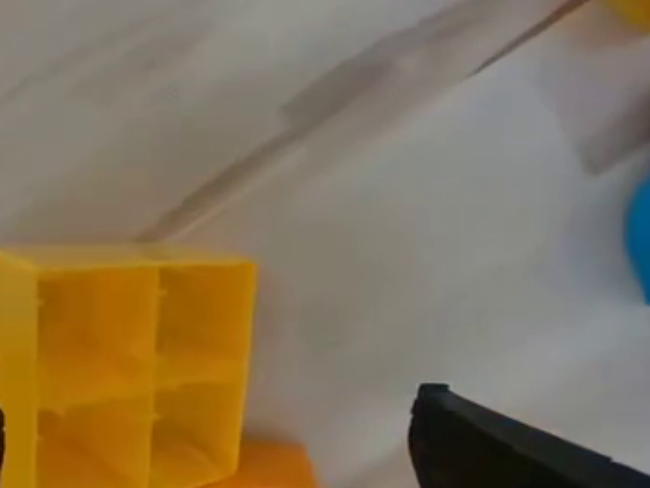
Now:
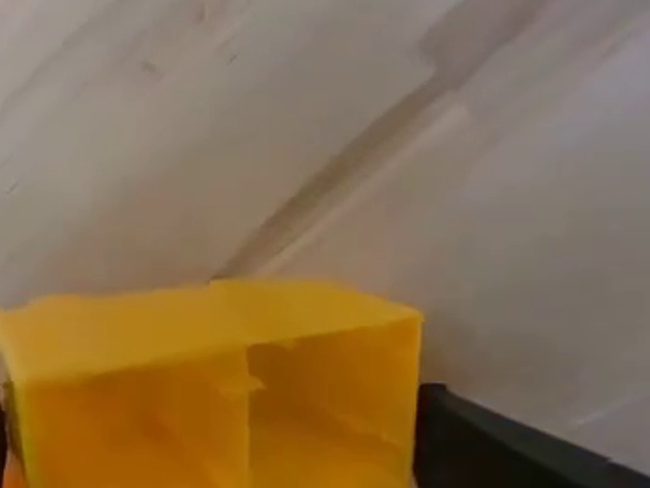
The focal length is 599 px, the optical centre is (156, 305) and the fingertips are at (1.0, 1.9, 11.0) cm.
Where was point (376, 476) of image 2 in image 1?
[226, 365]
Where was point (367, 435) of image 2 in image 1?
[220, 339]
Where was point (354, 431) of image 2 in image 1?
[211, 338]
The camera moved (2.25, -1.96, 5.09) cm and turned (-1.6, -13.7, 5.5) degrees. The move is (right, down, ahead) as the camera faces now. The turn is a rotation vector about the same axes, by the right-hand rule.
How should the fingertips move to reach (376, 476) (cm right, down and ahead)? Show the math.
Match in image 1: (226, 365)
Lens distortion: small
With the camera's turn undone = (226, 365) rotated by (1.6, 13.7, -5.5) degrees = (383, 337)
Shift in y = 337 - 476 = -139 px
Pixels from centre = 337 - 305 = 32 px
Depth = (focal length * move down - pixels from centre * move ahead) / shift = (599 * (-1.96) - 32 * 5.09) / (-139) = (-1174.04 - 162.88) / (-139) = -1336.92 / (-139) = 9.6 cm
Right of the camera = (x - centre x) * depth / focal length = (376 - 156) * 9.6 / 599 = 3.5 cm
Down from the camera = (y - centre y) * depth / focal length = (476 - 305) * 9.6 / 599 = 2.7 cm
From the fingertips = (right, down, depth) - fingertips = (3.5, 2.7, 9.6) - (1.0, 1.9, 11.0) = (2.5, 0.8, -1.4) cm
Between the fingers? maybe
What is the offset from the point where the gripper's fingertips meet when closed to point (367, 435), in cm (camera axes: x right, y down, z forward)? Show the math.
Match in image 1: (220, 339)
Lens distortion: small
With the camera's turn undone = (220, 339) rotated by (1.6, 13.7, -5.5) degrees = (374, 310)
Shift in y = 310 - 435 = -125 px
Pixels from centre = 310 - 305 = 5 px
Depth = (focal length * move down - pixels from centre * move ahead) / shift = (599 * (-1.96) - 5 * 5.09) / (-125) = (-1174.04 - 25.45) / (-125) = -1199.49 / (-125) = 9.6 cm
Right of the camera = (x - centre x) * depth / focal length = (367 - 156) * 9.6 / 599 = 3.4 cm
Down from the camera = (y - centre y) * depth / focal length = (435 - 305) * 9.6 / 599 = 2.1 cm
From the fingertips = (right, down, depth) - fingertips = (3.4, 2.1, 9.6) - (1.0, 1.9, 11.0) = (2.4, 0.2, -1.4) cm
Between the fingers? maybe
